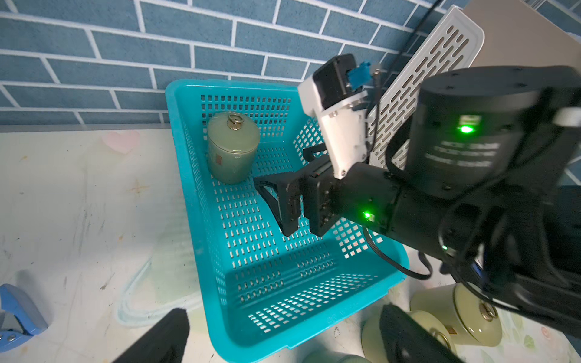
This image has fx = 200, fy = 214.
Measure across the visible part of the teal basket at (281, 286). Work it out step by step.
Real size ≈ 35.9 cm
Edge pixels: (177, 80), (320, 331)
Size in the image = √((320 − 177)² + (331 − 80)²) = 289 px
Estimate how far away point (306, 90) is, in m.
0.162
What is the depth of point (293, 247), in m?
0.351
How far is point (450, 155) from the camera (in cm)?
10.6
